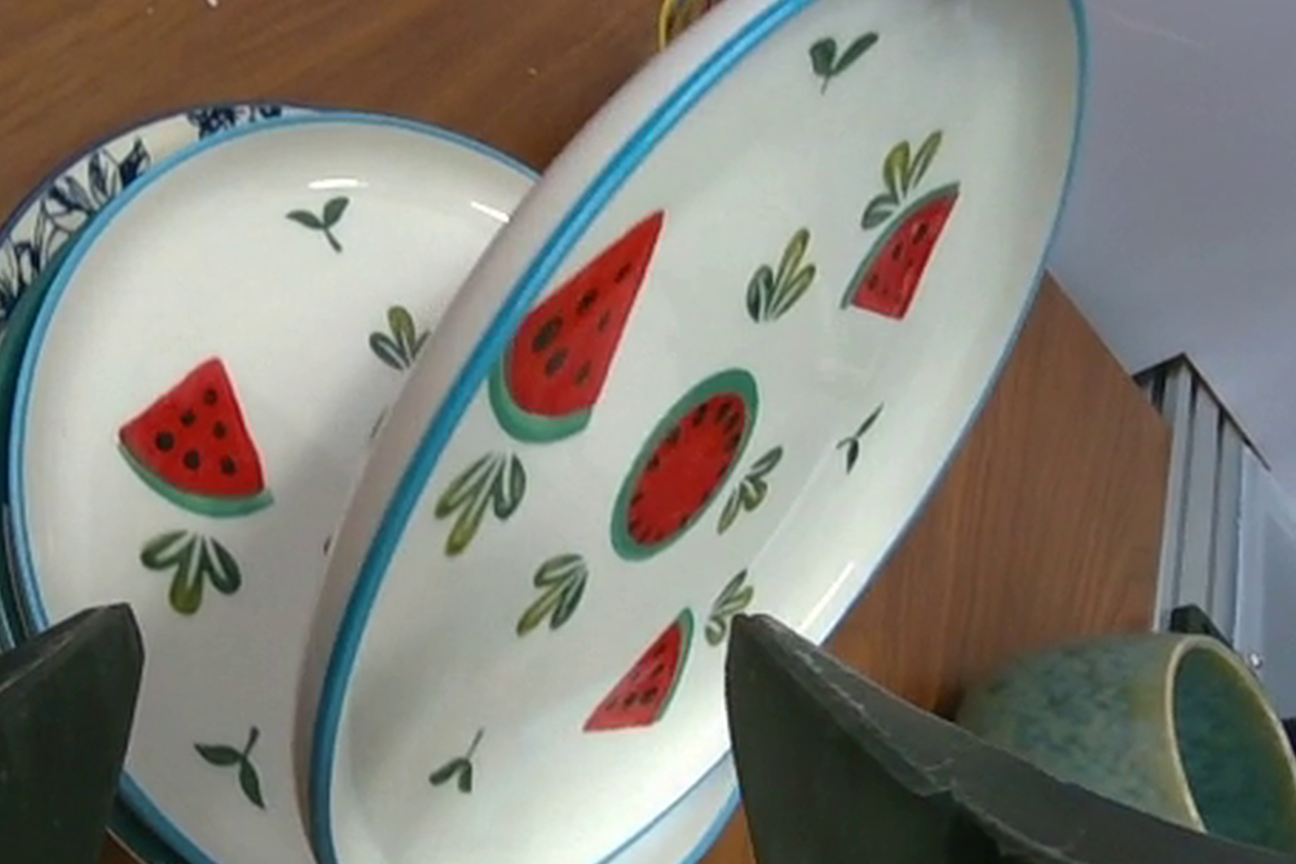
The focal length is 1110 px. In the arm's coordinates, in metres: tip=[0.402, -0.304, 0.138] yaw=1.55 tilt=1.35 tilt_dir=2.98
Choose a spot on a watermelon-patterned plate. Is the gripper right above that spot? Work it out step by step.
Watermelon-patterned plate: pixel (703, 385)
Where the gripper would land: (198, 759)
Gap right in the image ≈ 0.047 m
Gap up in the image ≈ 0.050 m
Image right, in the arm's axes = (cos(yaw), sin(yaw)) = (cos(1.55), sin(1.55)) = (0.021, 1.000)
Image up, in the arm's axes = (-sin(yaw), cos(yaw)) = (-1.000, 0.021)
Move = gap right × image right + gap up × image up = 0.047 × (0.021, 1.000) + 0.050 × (-1.000, 0.021) = (-0.049, 0.048) m
Goal = tip + move = (0.402, -0.304) + (-0.049, 0.048) = (0.353, -0.256) m
Length of the move = √((-0.049)² + 0.048²) = 0.069 m
Lined up (within 0.02 m)? 0.069 ≥ 0.02, so no
